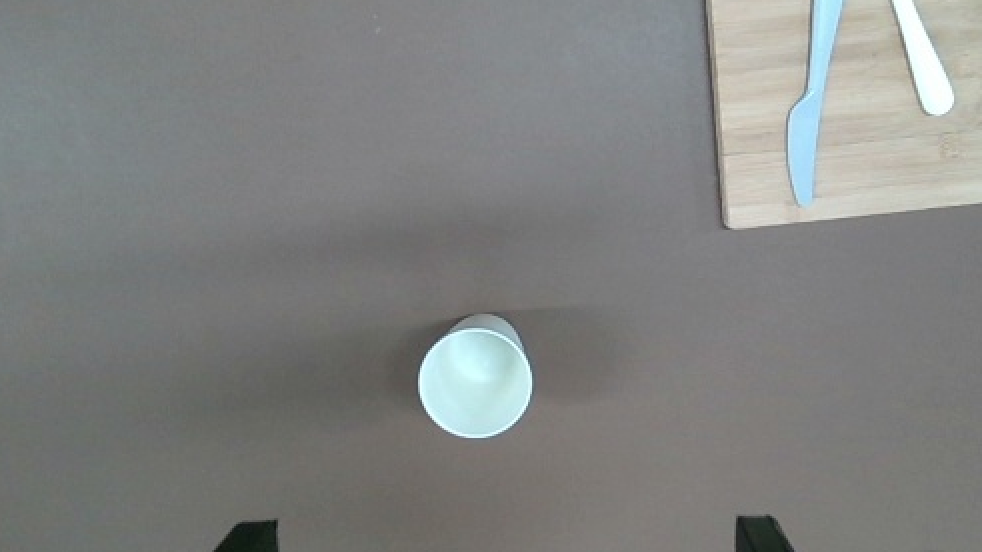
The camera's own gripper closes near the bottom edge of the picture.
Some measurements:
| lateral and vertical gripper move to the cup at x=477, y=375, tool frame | 0.05 m to the left and 0.08 m down. |
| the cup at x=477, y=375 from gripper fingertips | 0.42 m. |
